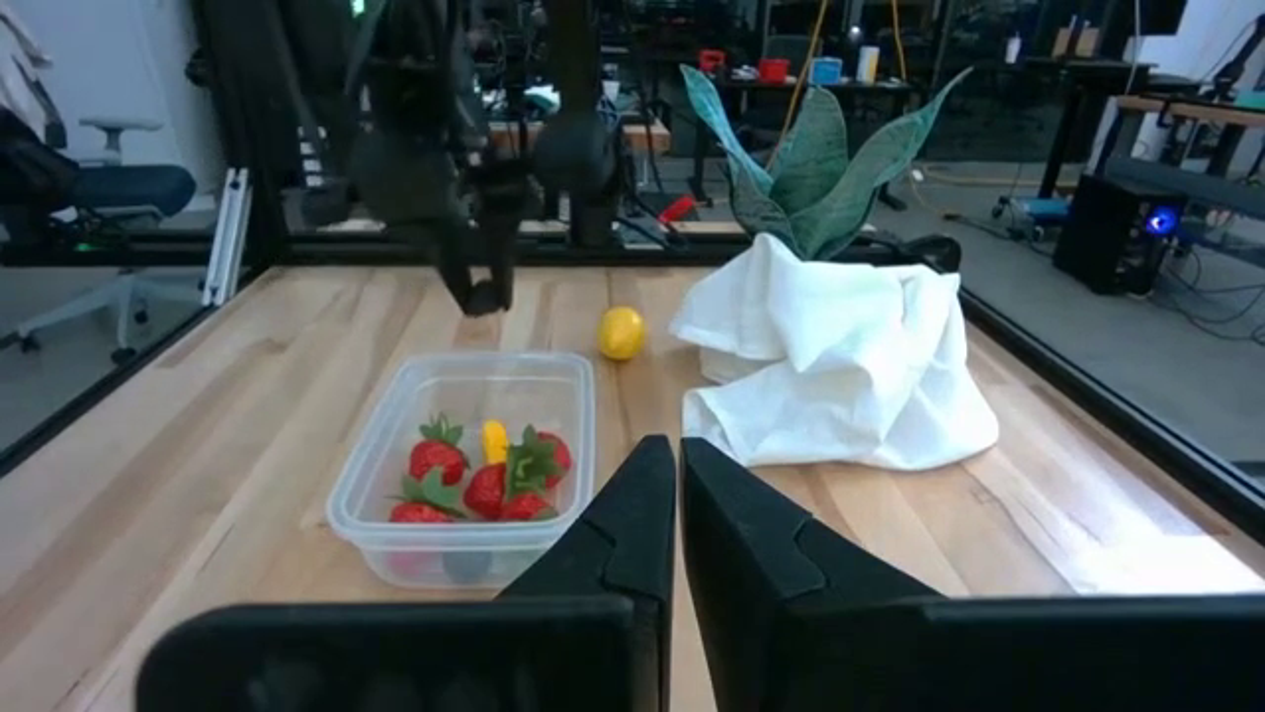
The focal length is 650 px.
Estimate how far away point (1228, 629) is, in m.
0.04
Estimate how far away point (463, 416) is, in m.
0.42
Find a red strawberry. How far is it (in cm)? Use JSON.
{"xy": [485, 491], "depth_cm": 32.6}
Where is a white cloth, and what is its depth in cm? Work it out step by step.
Pixel: (833, 339)
Edges: (702, 349), (964, 356)
Apparent size = sqrt((964 - 702)^2 + (356 - 349)^2) = 262 px
True size: about 17.8 cm
Distance from the camera = focal length * true size / apparent size = 650 * 17.8 / 262 = 44.2 cm
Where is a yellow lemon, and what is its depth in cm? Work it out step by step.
Pixel: (621, 333)
Edges: (622, 307), (622, 358)
Apparent size = 358 - 307 = 51 px
True size: about 4.1 cm
Distance from the camera = focal length * true size / apparent size = 650 * 4.1 / 51 = 52.3 cm
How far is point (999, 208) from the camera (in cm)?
390.7
